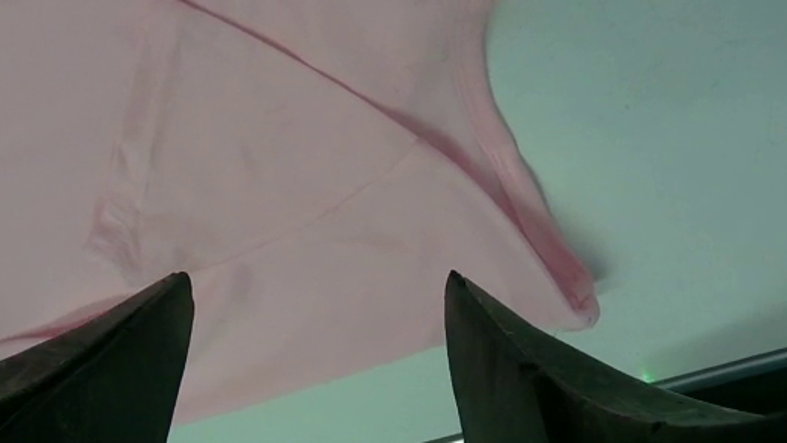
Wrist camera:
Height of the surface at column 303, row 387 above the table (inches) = 0.0
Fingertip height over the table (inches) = 5.7
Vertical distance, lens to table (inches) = 10.2
